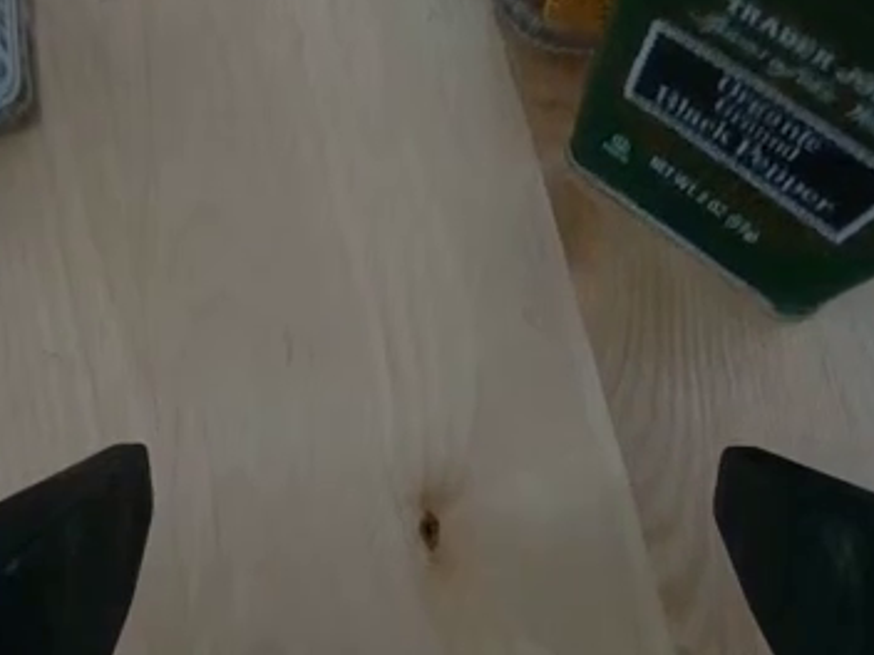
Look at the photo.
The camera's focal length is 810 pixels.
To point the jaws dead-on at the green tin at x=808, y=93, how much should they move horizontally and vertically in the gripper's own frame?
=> The in-plane displacement from the gripper axis to the green tin at x=808, y=93 amounts to 4.9cm right and 5.1cm up.
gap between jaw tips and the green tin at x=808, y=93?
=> Distance from the claw tips to the green tin at x=808, y=93 is estimated at 7.2cm.
